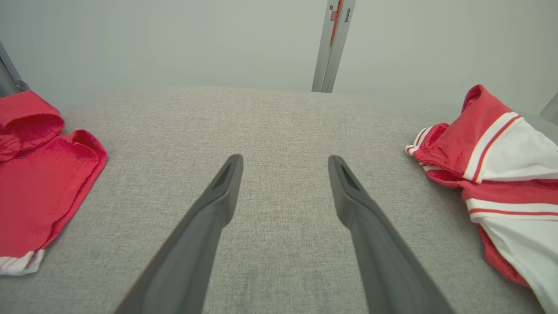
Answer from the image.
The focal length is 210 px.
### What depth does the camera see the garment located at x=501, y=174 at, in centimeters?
20.5 cm

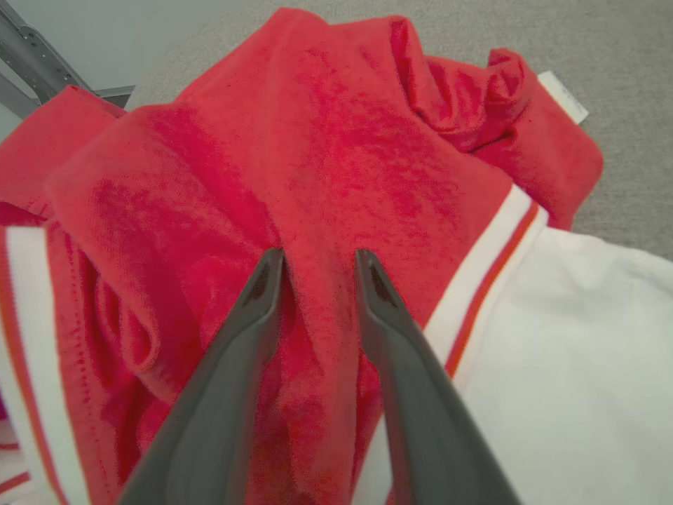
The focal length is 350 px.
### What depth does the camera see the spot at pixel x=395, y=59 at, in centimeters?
11.9 cm

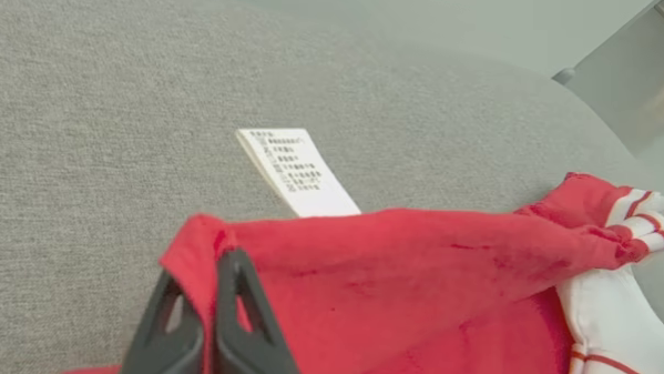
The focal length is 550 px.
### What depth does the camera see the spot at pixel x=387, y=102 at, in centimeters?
40.3 cm

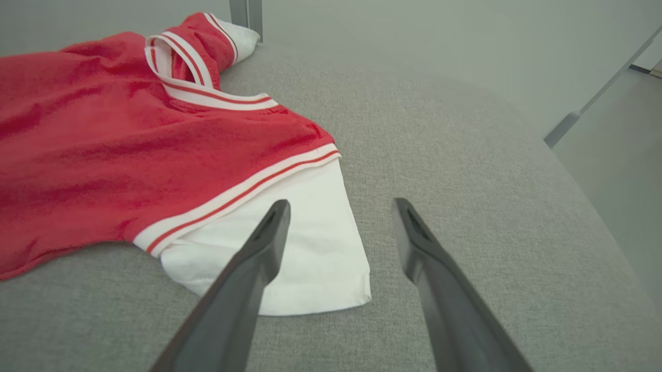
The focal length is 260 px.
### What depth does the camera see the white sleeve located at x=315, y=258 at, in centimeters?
17.3 cm

